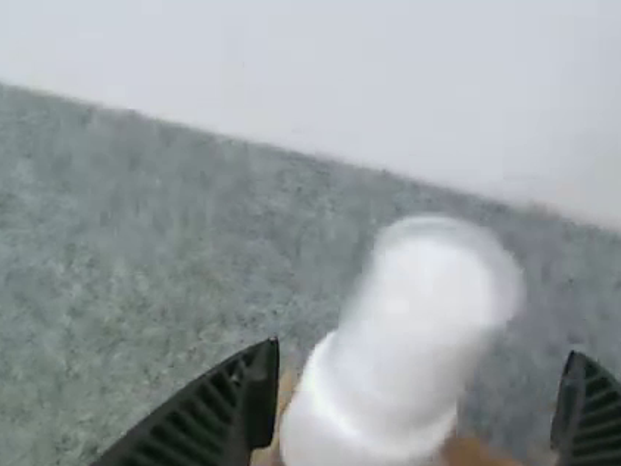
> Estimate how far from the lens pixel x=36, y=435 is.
28.9 cm
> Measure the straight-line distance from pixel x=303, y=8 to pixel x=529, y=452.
24.5 cm
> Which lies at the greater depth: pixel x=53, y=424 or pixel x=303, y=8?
pixel x=303, y=8
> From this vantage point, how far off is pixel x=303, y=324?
32.6 cm
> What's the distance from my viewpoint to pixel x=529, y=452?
29.5 cm
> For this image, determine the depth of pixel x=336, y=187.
38.1 cm
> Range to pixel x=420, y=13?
33.3 cm
